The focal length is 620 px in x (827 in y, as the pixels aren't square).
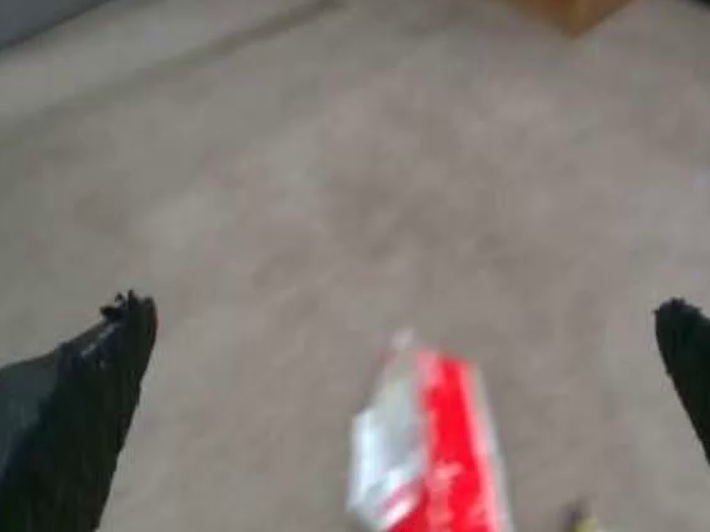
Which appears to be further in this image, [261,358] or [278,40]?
[278,40]

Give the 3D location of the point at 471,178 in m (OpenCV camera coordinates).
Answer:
(0.124, -0.070, 0.665)

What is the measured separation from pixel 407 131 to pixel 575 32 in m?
0.380

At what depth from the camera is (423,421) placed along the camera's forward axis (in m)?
0.389

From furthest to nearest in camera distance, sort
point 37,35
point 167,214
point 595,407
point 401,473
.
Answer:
point 37,35, point 167,214, point 595,407, point 401,473

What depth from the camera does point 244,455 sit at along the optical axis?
415 millimetres

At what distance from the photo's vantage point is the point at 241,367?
1.531 feet

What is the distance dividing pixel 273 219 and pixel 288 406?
0.599 feet

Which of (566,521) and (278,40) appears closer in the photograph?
(566,521)

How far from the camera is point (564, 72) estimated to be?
859mm

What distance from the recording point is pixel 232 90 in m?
0.744

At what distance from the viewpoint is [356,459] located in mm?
414

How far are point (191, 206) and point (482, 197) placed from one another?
0.965 ft

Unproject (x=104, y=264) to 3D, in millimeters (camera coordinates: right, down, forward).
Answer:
(-215, -1, 528)

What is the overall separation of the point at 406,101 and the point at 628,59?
0.373m

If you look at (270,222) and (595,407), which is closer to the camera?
(595,407)

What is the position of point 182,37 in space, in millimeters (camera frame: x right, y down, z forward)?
(-226, -223, 820)

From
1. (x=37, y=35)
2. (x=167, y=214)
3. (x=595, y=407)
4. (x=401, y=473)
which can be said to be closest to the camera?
(x=401, y=473)

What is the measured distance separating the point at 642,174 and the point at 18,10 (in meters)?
0.751

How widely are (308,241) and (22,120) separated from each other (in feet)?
1.110

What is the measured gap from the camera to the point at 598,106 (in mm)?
801

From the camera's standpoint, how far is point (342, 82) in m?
0.778

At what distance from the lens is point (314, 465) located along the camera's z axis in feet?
1.362
